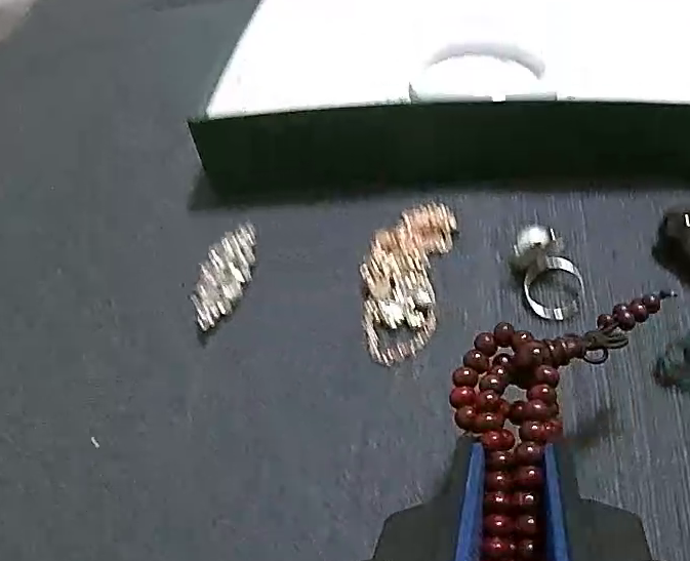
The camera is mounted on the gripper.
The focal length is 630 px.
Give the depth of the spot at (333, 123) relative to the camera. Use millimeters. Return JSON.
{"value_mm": 223}

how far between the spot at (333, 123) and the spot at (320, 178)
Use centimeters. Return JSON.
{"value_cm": 2.6}

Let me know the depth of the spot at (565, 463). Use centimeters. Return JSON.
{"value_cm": 10.2}

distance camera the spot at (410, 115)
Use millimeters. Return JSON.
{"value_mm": 217}

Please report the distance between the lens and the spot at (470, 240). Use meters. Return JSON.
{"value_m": 0.214}

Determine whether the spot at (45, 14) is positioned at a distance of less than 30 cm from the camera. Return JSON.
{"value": false}

